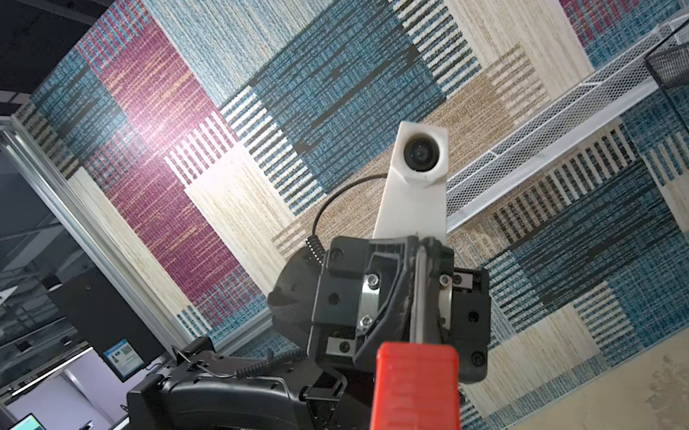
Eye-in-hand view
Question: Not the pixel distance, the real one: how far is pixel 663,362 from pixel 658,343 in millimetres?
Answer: 104 millimetres

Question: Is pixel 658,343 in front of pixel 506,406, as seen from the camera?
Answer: yes

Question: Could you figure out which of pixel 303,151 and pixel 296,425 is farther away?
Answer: pixel 303,151

